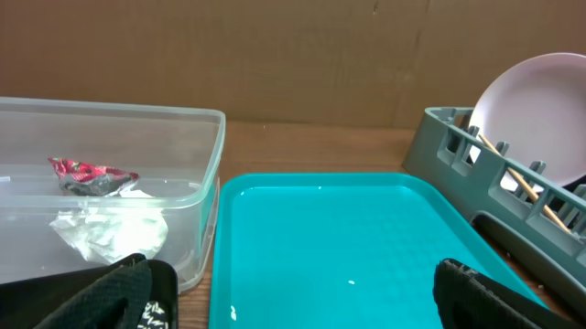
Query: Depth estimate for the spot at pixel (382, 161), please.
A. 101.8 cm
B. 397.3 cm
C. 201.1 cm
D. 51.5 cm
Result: D
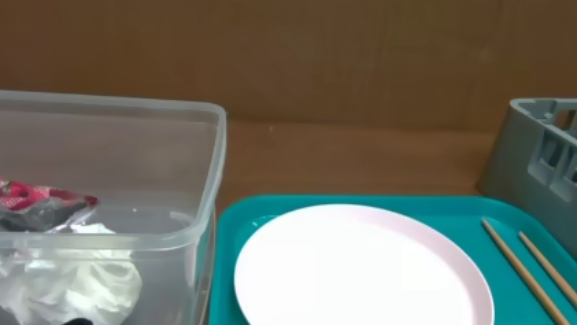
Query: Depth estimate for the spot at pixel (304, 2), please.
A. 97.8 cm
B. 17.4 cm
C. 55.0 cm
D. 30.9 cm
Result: C
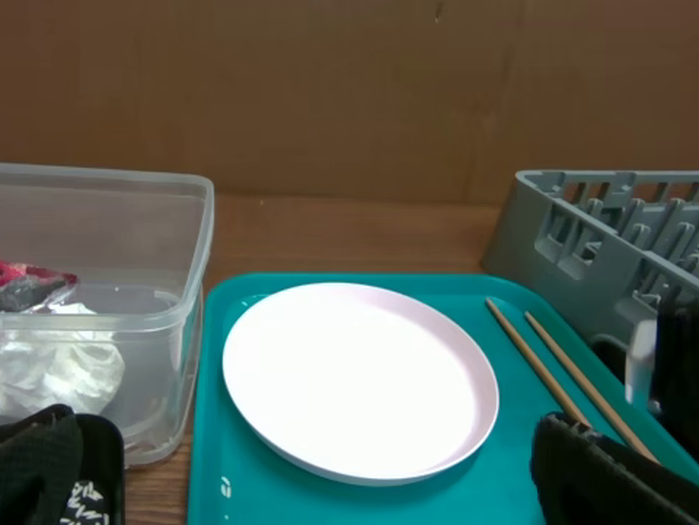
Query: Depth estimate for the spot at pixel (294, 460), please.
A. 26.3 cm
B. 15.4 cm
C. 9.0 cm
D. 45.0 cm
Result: A
